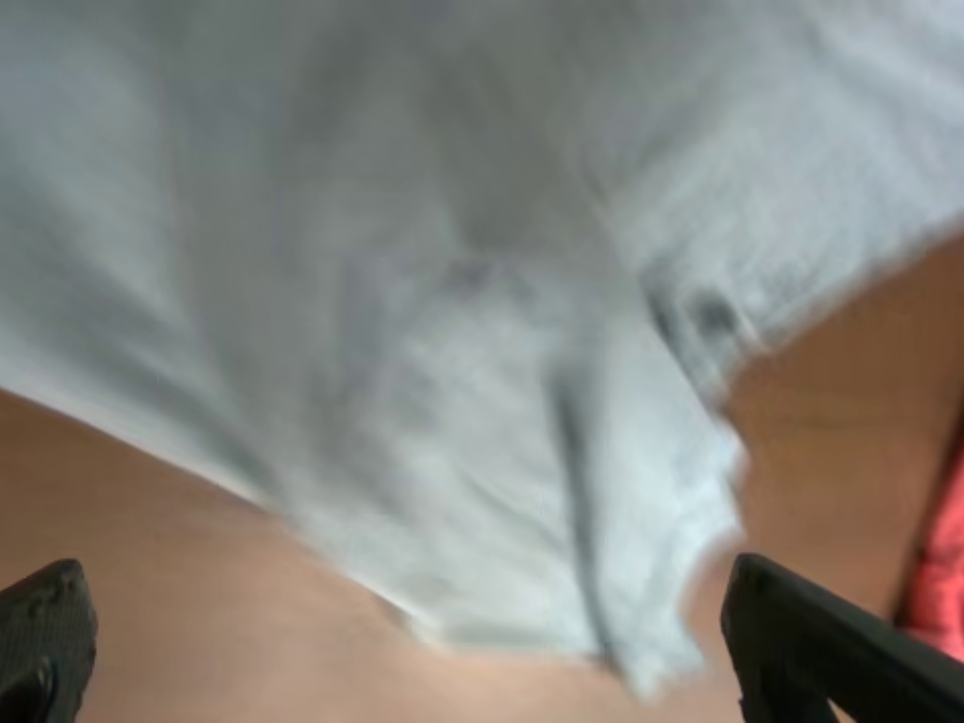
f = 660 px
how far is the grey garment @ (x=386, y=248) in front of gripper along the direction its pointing 104 millimetres along the approach axis.
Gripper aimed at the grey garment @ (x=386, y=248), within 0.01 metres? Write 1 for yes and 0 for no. 0
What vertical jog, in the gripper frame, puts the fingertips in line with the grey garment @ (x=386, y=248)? Move 22 millimetres up.
